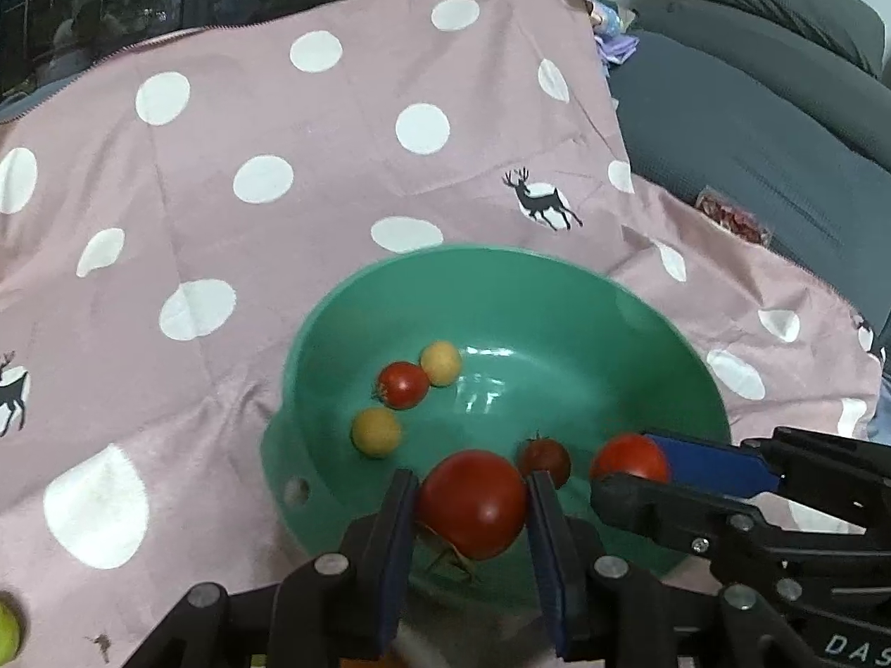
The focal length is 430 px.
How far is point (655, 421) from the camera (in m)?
0.240
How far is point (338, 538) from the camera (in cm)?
12.6
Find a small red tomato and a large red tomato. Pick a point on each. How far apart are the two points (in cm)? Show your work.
Small red tomato: pixel (404, 383), depth ≈ 24.4 cm
Large red tomato: pixel (473, 507), depth ≈ 10.3 cm
Offset in the image plane ≈ 4.9 cm
Depth offset = 24.4 − 10.3 = 14.1 cm
Distance = √(offset in the image plane² + depth offset²) = √(4.9² + 14.1²) = 14.9 cm
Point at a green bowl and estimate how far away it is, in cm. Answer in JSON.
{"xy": [616, 309], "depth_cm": 25.4}
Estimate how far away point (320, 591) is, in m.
0.069
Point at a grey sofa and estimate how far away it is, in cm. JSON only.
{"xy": [792, 127], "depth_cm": 50.7}
